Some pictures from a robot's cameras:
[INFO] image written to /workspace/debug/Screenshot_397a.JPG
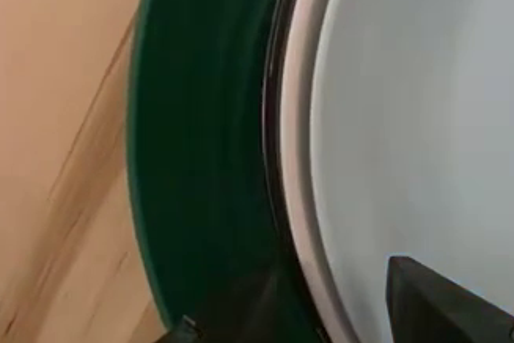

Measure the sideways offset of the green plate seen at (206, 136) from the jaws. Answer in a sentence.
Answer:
My estimate is 1.2 in left.
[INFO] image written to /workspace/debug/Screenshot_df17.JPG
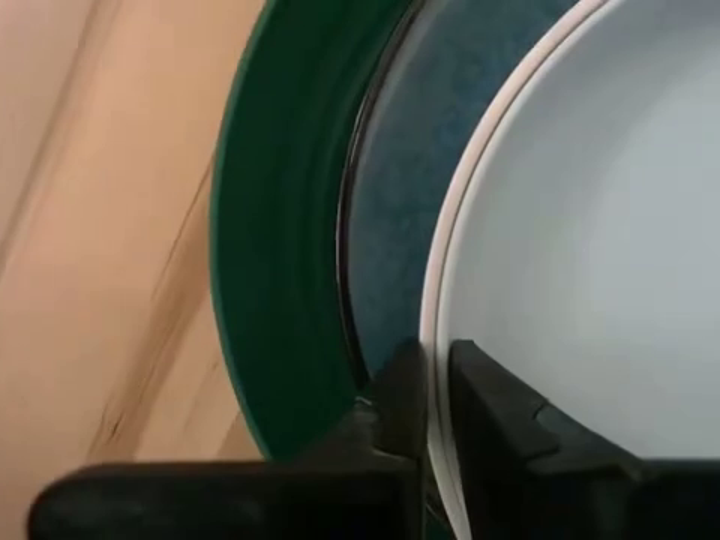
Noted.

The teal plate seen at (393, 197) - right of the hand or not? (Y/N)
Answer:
N
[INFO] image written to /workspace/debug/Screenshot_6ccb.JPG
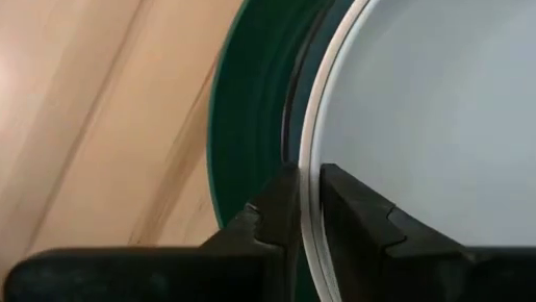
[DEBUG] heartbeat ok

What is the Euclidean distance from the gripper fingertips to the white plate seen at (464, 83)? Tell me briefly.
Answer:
2.8 in away.
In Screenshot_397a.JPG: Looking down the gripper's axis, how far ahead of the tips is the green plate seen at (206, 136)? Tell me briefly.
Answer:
1.1 in forward.
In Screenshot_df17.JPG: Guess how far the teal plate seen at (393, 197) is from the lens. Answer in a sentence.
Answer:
It's 5.3 in away.
